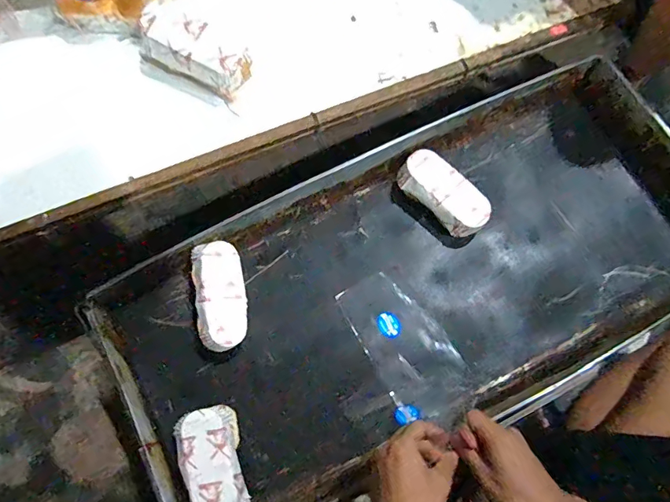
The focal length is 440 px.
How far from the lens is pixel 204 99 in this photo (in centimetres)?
59.3

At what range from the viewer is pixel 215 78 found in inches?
22.03

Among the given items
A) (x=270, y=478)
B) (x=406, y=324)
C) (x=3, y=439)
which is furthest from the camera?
(x=3, y=439)

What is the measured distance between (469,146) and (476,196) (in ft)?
0.332

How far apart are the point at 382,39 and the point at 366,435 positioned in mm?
537

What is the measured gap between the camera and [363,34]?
631 millimetres

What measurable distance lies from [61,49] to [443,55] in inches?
20.26

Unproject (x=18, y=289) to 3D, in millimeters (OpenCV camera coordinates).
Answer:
(-405, 52, 570)

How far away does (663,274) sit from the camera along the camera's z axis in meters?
0.623

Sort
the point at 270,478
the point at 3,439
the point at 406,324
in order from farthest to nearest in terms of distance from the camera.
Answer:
the point at 3,439 → the point at 406,324 → the point at 270,478

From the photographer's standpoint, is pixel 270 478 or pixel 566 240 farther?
pixel 566 240

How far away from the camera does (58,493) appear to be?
0.697 m

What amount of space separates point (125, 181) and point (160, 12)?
209 mm

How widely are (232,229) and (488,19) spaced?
0.466 metres

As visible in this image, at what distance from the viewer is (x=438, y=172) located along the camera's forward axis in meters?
0.632

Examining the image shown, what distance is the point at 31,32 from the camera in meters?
0.615

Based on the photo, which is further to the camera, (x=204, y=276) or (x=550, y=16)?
(x=550, y=16)

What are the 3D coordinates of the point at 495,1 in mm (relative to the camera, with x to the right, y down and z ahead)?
(230, -353, 655)

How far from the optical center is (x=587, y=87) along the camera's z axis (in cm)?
68.4

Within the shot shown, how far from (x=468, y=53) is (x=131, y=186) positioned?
0.474 m

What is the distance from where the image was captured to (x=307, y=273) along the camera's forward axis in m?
0.640

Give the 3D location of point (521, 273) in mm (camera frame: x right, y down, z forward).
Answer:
(273, 35, 638)

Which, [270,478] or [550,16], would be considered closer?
[270,478]
